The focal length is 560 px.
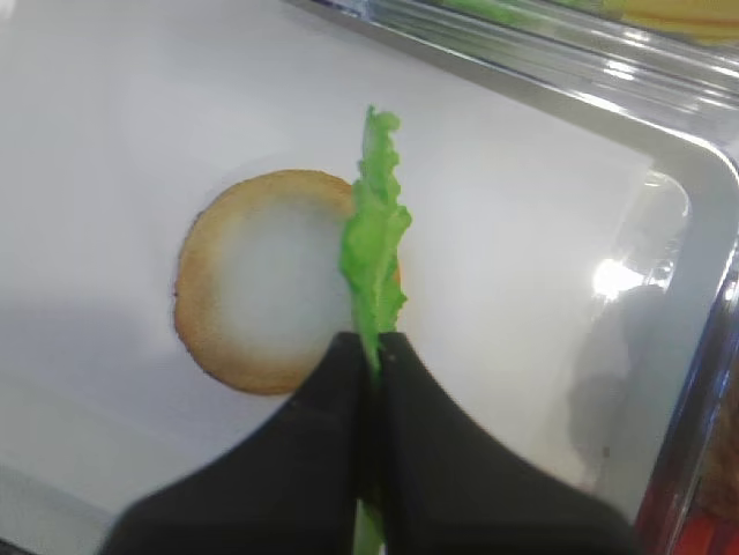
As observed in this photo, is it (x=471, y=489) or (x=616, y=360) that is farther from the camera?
(x=616, y=360)

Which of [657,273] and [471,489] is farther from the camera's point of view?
[657,273]

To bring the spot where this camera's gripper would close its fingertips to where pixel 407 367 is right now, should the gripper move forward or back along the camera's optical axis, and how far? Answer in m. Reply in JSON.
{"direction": "back", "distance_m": 0.020}

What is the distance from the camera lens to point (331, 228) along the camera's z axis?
0.243m

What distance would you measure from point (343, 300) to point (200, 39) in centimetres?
13.8

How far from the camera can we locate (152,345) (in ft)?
0.835

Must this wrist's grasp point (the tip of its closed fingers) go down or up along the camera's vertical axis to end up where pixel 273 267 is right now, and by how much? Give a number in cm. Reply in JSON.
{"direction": "up", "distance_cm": 3.0}

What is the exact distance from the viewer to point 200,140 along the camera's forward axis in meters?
0.260

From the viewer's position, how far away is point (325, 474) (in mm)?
64

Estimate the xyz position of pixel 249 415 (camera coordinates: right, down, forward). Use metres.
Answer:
(-0.055, 0.069, 0.252)

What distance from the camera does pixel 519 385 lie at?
0.249 meters

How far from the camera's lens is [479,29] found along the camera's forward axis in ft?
0.800

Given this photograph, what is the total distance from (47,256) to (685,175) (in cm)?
28.6

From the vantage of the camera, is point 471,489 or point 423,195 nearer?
point 471,489

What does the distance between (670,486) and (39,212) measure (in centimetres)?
28.7

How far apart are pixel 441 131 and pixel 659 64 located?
9.5cm

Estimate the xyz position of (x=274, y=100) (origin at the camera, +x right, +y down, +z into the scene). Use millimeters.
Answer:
(-45, -73, 260)

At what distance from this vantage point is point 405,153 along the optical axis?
0.257m

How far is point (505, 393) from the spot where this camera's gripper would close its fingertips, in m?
0.145

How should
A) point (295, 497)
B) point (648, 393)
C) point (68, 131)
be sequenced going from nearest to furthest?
point (295, 497)
point (648, 393)
point (68, 131)

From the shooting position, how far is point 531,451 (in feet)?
0.810

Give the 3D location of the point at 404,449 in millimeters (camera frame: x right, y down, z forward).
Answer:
(4, 24, 72)

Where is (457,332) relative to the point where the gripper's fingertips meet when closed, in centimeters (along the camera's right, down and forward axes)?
(3.8, -0.1, 13.3)

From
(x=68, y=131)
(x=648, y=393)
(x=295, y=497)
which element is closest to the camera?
(x=295, y=497)

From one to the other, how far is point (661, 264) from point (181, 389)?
8.62 inches

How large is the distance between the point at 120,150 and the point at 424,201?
5.57 inches

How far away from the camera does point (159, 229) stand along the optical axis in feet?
0.847
